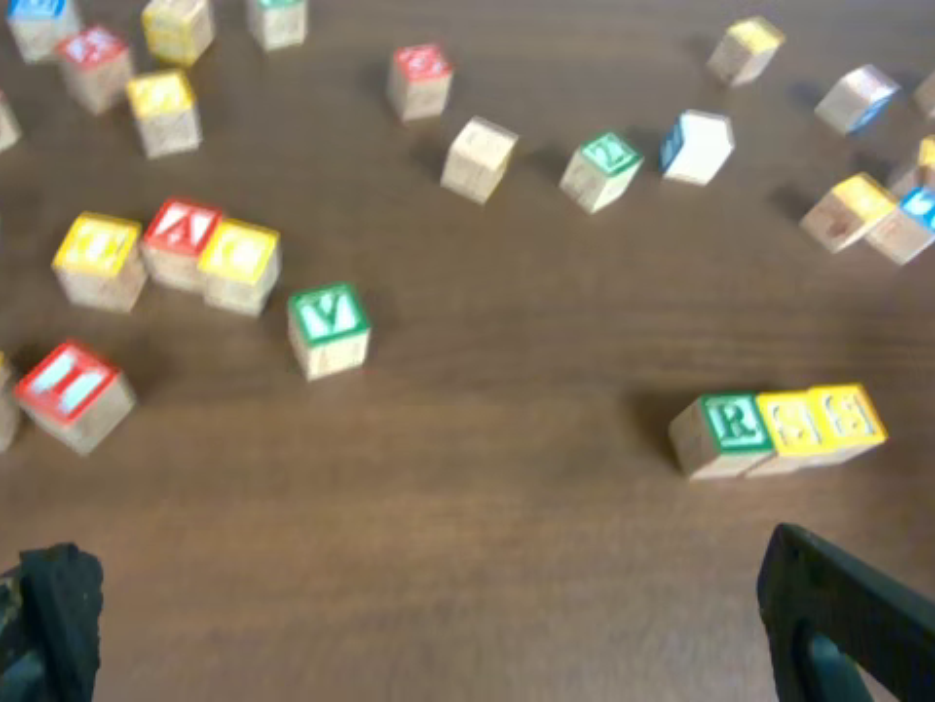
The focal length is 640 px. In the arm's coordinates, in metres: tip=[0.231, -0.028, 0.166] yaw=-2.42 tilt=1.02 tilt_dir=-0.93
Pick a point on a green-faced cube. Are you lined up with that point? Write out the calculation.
Green-faced cube: pixel (328, 324)
Where the gripper would land if lowered straight down: (345, 681)
Gap right in the picture: about -0.018 m
Gap up in the picture: about 0.144 m
Picture right, in the arm's axes = (cos(yaw), sin(yaw)) = (cos(-2.42), sin(-2.42)) = (-0.751, -0.661)
Picture up, in the arm's axes = (-sin(yaw), cos(yaw)) = (0.661, -0.751)
Move = gap right * picture right + gap up * picture up = -0.018 * (-0.751, -0.661) + 0.144 * (0.661, -0.751) = (0.109, -0.096) m
Target = tip + move = (0.231, -0.028) + (0.109, -0.096) = (0.340, -0.124) m
Length of the move = sqrt(0.109^2 + (-0.096)^2) = 0.145 m
Lined up (within 0.02 m)? 0.145 >= 0.02, so no
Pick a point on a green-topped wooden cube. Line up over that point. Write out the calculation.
Green-topped wooden cube: pixel (606, 158)
Where the gripper would land if lowered straight down: (345, 681)
Gap right in the picture: about 0.137 m
Gap up in the picture: about 0.279 m
Picture right, in the arm's axes = (cos(yaw), sin(yaw)) = (cos(-2.42), sin(-2.42)) = (-0.751, -0.661)
Picture up, in the arm's axes = (-sin(yaw), cos(yaw)) = (0.661, -0.751)
Move = gap right * picture right + gap up * picture up = 0.137 * (-0.751, -0.661) + 0.279 * (0.661, -0.751) = (0.082, -0.300) m
Target = tip + move = (0.231, -0.028) + (0.082, -0.300) = (0.313, -0.328) m
Length of the move = sqrt(0.082^2 + (-0.300)^2) = 0.311 m
Lined up already (within 0.02 m)? 0.311 >= 0.02, so no
